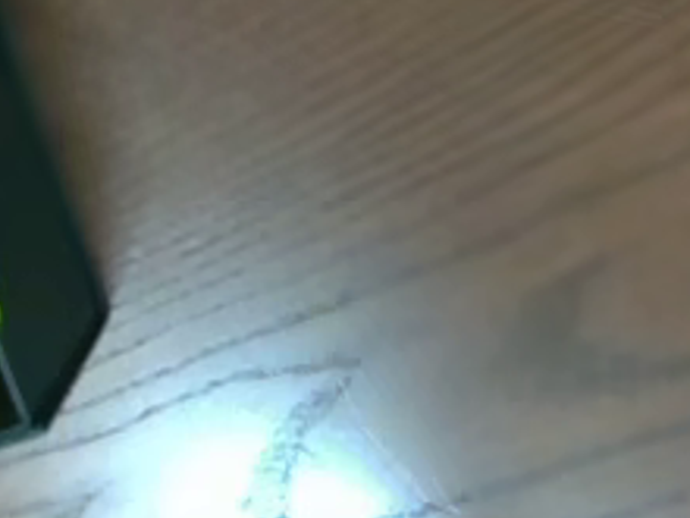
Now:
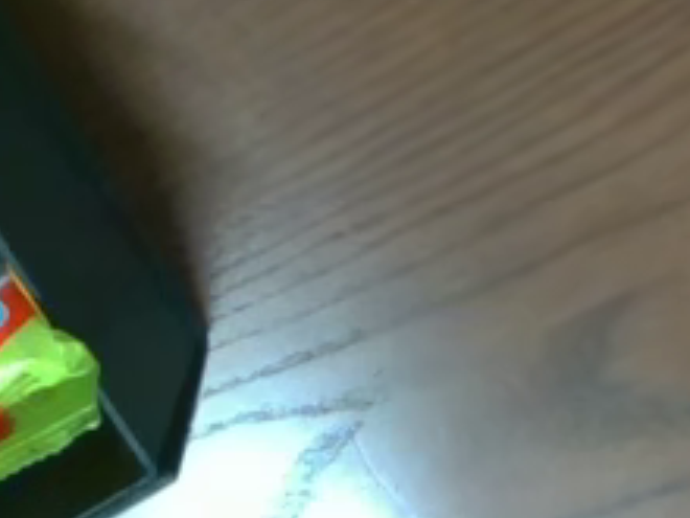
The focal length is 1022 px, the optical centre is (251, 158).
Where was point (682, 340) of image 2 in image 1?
[648, 302]
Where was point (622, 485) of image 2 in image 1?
[593, 438]
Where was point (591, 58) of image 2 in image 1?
[563, 38]
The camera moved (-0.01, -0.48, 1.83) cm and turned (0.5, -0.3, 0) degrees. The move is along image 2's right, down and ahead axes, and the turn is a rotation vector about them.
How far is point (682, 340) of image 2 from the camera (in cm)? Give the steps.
Same point in image 1: (648, 302)
Lens distortion: small
Corrected for the turn = (648, 302) rotated by (-0.5, 0.3, 0) degrees = (655, 311)
Disparity in y = 311 - 340 = -29 px
Pixels from centre = 311 - 158 = 153 px
Depth = (focal length * move down - pixels from centre * move ahead) / disparity = (1022 * (-0.48) - 153 * 1.83) / (-29) = (-490.56 - 279.99) / (-29) = -770.55 / (-29) = 26.6 cm
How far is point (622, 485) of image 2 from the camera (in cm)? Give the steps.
Same point in image 1: (593, 438)
Lens distortion: small
Corrected for the turn = (593, 438) rotated by (-0.5, 0.3, 0) degrees = (600, 448)
Disparity in y = 448 - 485 = -37 px
Pixels from centre = 448 - 158 = 290 px
Depth = (focal length * move down - pixels from centre * move ahead) / disparity = (1022 * (-0.48) - 290 * 1.83) / (-37) = (-490.56 - 530.7) / (-37) = -1021.26 / (-37) = 27.6 cm
